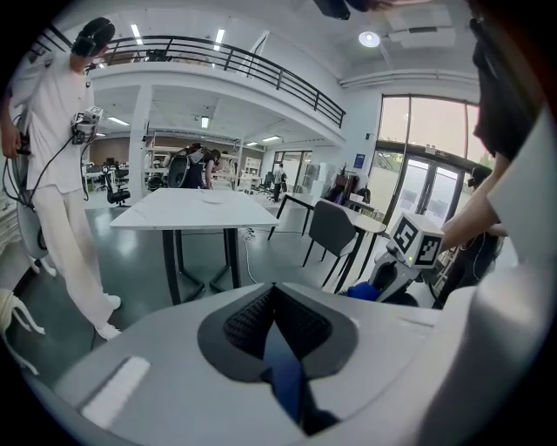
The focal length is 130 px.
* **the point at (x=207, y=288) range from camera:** 38.2 inches.
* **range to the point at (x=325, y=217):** 43.4 inches.
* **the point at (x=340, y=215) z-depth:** 38.4 inches.
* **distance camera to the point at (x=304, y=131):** 149.7 inches.
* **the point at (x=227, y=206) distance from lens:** 27.2 inches.
